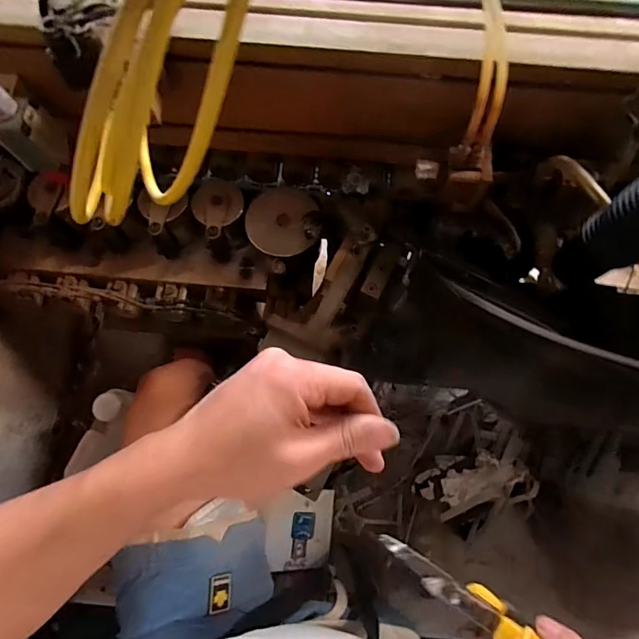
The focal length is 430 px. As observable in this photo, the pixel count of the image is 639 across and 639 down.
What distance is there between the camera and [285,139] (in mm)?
499

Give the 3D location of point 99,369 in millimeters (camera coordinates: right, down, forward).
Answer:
(-459, 104, 897)

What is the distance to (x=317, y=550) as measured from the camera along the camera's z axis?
705 mm

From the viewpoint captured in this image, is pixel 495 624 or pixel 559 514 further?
pixel 559 514

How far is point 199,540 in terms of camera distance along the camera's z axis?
0.469 metres

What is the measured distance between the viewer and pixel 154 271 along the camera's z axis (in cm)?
59.7

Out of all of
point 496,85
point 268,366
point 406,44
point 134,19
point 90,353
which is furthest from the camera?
point 90,353

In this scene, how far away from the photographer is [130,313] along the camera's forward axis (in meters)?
0.626

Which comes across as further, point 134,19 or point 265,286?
point 265,286

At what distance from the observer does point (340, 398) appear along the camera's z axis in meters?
0.265

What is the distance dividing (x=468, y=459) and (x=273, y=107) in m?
0.623

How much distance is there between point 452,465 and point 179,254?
0.565 meters

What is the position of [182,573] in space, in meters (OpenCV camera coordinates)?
(-0.144, 0.268, 0.454)

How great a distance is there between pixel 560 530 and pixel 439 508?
0.253 metres

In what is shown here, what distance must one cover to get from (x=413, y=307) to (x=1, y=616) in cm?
47.1

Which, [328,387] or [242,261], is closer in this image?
[328,387]

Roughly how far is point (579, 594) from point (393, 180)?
0.779 metres

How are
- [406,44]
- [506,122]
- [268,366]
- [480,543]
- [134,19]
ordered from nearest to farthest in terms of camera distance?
[134,19] < [268,366] < [406,44] < [506,122] < [480,543]

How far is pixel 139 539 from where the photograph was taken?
46.6cm

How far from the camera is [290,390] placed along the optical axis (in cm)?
25.0

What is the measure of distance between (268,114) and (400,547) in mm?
424

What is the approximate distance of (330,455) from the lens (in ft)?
0.852

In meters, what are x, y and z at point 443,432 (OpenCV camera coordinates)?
(0.239, 0.218, 0.831)
